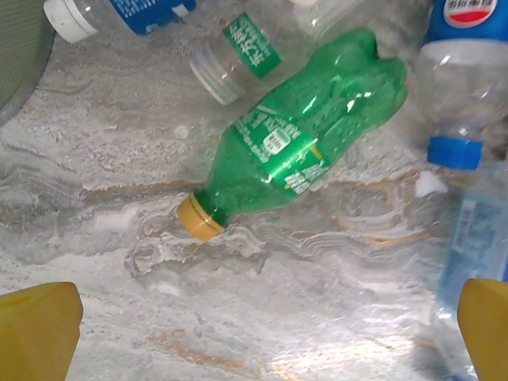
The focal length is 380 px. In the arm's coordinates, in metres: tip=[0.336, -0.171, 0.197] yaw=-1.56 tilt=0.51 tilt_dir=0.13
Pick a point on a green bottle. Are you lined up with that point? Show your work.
Green bottle: at (348, 92)
Where the gripper would land: (284, 224)
Gap right in the image ≈ 0.039 m
Gap up in the image ≈ 0.082 m
Image right, in the arm's axes = (cos(yaw), sin(yaw)) = (cos(-1.56), sin(-1.56)) = (0.011, -1.000)
Image up, in the arm's axes = (-sin(yaw), cos(yaw)) = (1.000, 0.011)
Move = gap right × image right + gap up × image up = 0.039 × (0.011, -1.000) + 0.082 × (1.000, 0.011) = (0.082, -0.038) m
Goal = tip + move = (0.336, -0.171) + (0.082, -0.038) = (0.418, -0.209) m
Distance to move = √(0.082² + (-0.038)²) = 0.090 m
Lined up (within 0.02 m)? 0.090 ≥ 0.02, so no
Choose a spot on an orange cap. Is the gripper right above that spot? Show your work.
Orange cap: at (194, 218)
Where the gripper would land: (284, 224)
Gap right in the image ≈ -0.053 m
Gap up in the image ≈ 0.009 m
Image right, in the arm's axes = (cos(yaw), sin(yaw)) = (cos(-1.56), sin(-1.56)) = (0.011, -1.000)
Image up, in the arm's axes = (-sin(yaw), cos(yaw)) = (1.000, 0.011)
Move = gap right × image right + gap up × image up = -0.053 × (0.011, -1.000) + 0.009 × (1.000, 0.011) = (0.008, 0.053) m
Goal = tip + move = (0.336, -0.171) + (0.008, 0.053) = (0.344, -0.118) m
Distance to move = √(0.008² + 0.053²) = 0.054 m
Lined up (within 0.02 m)? 0.054 ≥ 0.02, so no
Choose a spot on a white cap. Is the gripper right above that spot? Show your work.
White cap: at (63, 14)
Where the gripper would land: (284, 224)
Gap right in the image ≈ -0.137 m
Gap up in the image ≈ 0.136 m
Image right, in the arm's axes = (cos(yaw), sin(yaw)) = (cos(-1.56), sin(-1.56)) = (0.011, -1.000)
Image up, in the arm's axes = (-sin(yaw), cos(yaw)) = (1.000, 0.011)
Move = gap right × image right + gap up × image up = -0.137 × (0.011, -1.000) + 0.136 × (1.000, 0.011) = (0.134, 0.138) m
Goal = tip + move = (0.336, -0.171) + (0.134, 0.138) = (0.470, -0.033) m
Distance to move = √(0.134² + 0.138²) = 0.192 m
Lined up (within 0.02 m)? 0.192 ≥ 0.02, so no
